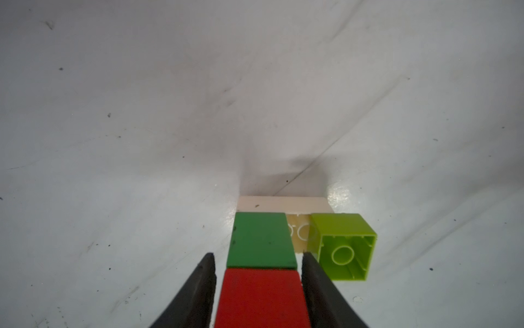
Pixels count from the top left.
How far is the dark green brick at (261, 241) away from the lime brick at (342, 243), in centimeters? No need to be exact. around 5 cm
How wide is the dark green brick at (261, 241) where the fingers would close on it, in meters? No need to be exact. around 0.03 m
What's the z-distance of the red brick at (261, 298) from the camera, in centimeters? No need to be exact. around 7 cm
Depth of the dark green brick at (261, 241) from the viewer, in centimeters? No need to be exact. around 9 cm
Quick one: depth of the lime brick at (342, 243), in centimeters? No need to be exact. around 10 cm
